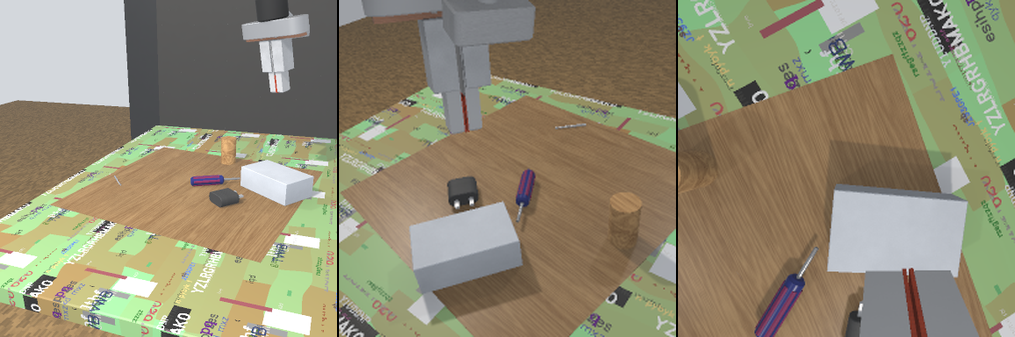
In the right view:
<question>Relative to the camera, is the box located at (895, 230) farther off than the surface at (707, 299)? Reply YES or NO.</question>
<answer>NO</answer>
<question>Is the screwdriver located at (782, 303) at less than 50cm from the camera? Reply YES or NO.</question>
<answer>YES</answer>
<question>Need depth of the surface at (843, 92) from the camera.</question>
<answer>0.30m.</answer>
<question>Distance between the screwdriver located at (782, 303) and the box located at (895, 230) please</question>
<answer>I'd say 0.14m.</answer>
